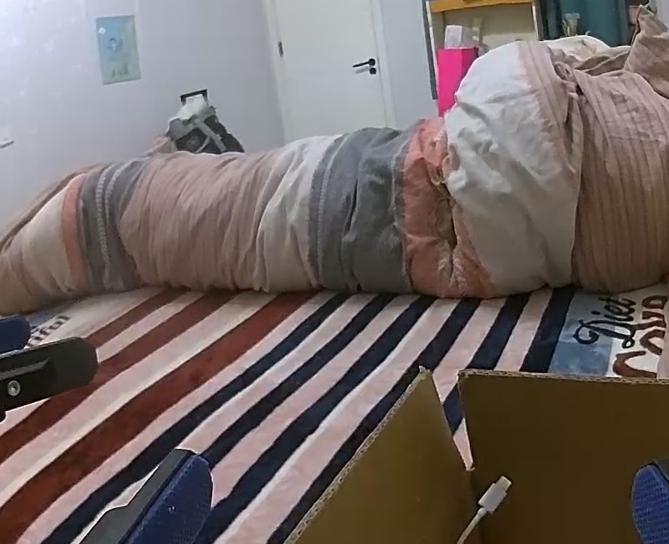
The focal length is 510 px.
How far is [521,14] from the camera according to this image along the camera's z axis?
2470 millimetres

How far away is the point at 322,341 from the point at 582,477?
0.50 m

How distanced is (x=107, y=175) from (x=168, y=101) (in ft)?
7.29

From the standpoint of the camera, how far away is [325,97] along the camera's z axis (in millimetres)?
3532

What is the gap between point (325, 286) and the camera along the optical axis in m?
0.84

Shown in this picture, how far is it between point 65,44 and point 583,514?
9.796 ft

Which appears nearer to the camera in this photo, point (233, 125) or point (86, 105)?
point (86, 105)

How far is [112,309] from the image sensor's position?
953mm

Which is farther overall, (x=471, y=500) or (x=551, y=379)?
(x=471, y=500)

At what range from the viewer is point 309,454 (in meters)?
0.46

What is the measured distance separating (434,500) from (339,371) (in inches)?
15.00

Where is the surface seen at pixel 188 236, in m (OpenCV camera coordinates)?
(-0.257, -0.064, 0.858)

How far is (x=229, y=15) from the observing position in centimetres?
324.8

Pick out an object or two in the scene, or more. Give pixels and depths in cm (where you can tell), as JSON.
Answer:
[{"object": "white cable", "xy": [495, 495]}, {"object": "striped blanket", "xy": [270, 395], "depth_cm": 58.1}, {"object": "open cardboard box", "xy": [549, 461], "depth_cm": 22.8}]

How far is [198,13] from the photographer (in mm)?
3025

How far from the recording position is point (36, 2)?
6.851 ft

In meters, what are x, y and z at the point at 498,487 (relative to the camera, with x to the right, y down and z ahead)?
(0.087, 0.117, 0.245)

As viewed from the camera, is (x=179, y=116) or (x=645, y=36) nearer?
(x=645, y=36)
